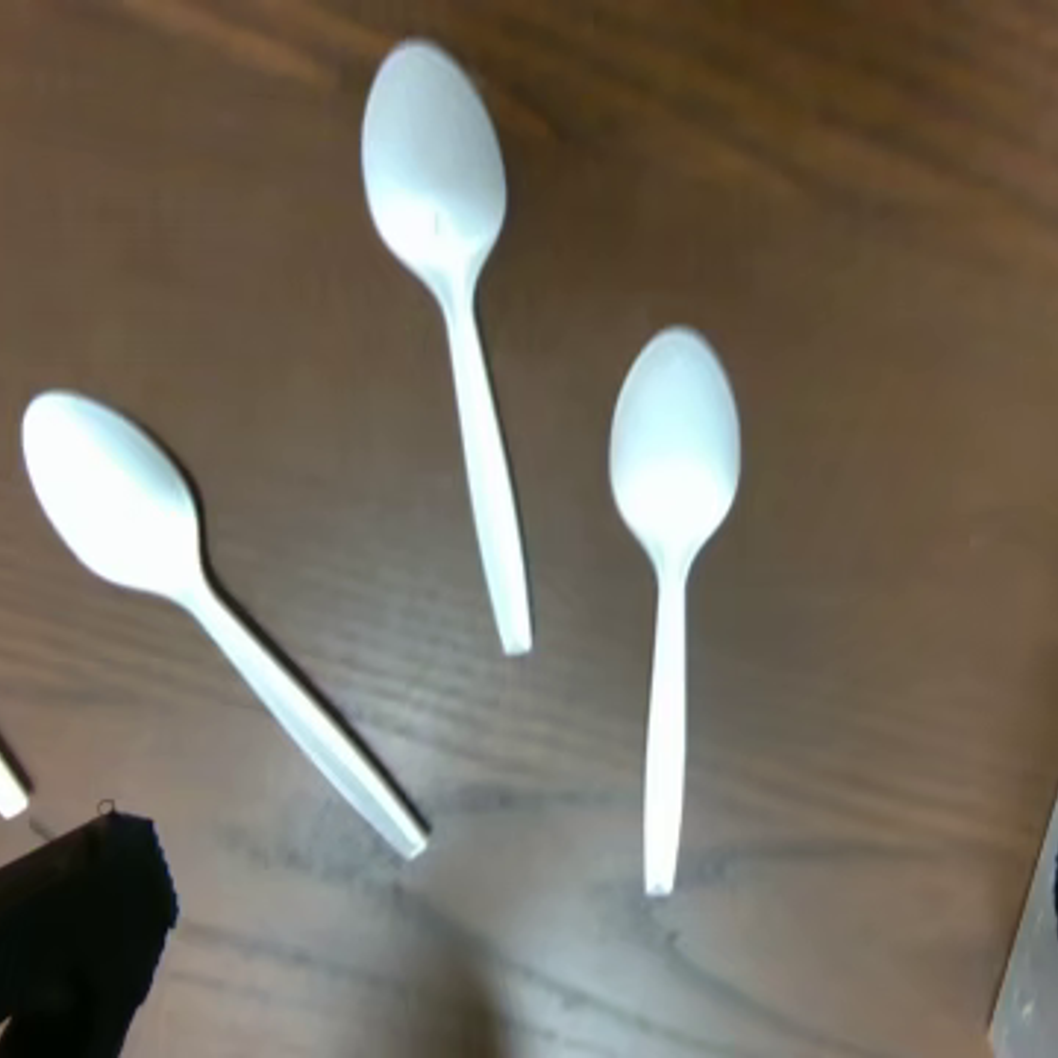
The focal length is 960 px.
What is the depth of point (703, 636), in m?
0.286
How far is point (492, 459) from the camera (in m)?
0.273
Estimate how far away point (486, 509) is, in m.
0.275
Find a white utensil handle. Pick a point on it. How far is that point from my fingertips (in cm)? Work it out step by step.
Where the fingertips would meet: at (590, 869), depth ≈ 9.5 cm
White utensil handle: at (330, 747), depth ≈ 28.3 cm
Ahead = object depth - fingertip depth = 28.3 - 9.5 = 18.8 cm
Right of the fingertips ≈ -7.9 cm
Down from the fingertips ≈ 3.0 cm
Total distance = √(ahead² + right² + down²) = √(18.8² + (-7.9)² + 3.0²) = 20.6 cm
